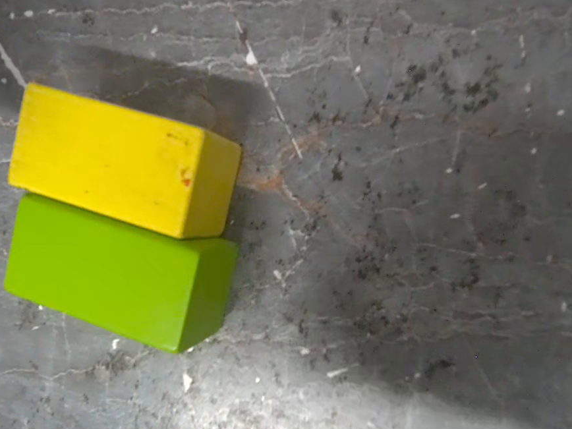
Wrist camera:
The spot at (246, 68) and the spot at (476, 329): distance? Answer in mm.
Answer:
Close to 108 mm.
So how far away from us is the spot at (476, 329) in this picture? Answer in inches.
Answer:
I'd estimate 5.1 in.
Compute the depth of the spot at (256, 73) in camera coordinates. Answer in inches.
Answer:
About 5.9 in from the camera.
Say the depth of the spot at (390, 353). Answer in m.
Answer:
Roughly 0.137 m from the viewpoint.
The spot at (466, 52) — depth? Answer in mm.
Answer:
I'd estimate 132 mm.
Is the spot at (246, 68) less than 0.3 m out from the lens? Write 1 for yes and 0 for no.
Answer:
1
